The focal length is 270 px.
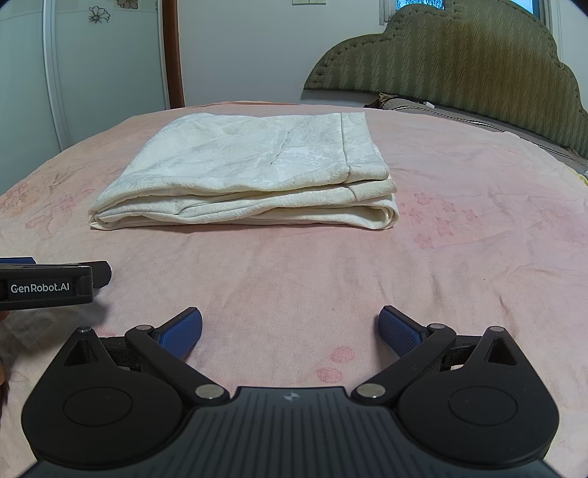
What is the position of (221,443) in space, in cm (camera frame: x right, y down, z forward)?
(-1.4, 3.7, 4.2)

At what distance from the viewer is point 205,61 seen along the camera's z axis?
116.7cm

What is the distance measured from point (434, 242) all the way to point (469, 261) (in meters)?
0.033

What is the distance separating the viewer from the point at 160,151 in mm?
289

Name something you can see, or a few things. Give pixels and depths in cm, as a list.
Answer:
- pink bed (459,228): 21.8 cm
- folded cream pants (250,172): 22.2 cm

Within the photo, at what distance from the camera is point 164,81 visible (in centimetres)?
116.0

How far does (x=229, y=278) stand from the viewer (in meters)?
0.172

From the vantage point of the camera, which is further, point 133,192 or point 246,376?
point 133,192

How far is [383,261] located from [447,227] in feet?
0.278

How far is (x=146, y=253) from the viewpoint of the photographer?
0.188 metres

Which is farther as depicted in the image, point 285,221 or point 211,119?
point 211,119

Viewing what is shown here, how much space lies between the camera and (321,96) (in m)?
1.223

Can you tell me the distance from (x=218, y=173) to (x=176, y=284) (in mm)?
108

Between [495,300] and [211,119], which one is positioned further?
[211,119]

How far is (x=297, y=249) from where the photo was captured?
0.638 feet

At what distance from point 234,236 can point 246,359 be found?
0.102m

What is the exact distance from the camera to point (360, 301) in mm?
158

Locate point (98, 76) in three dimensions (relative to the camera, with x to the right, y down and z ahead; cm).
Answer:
(-77.2, -69.0, 73.3)
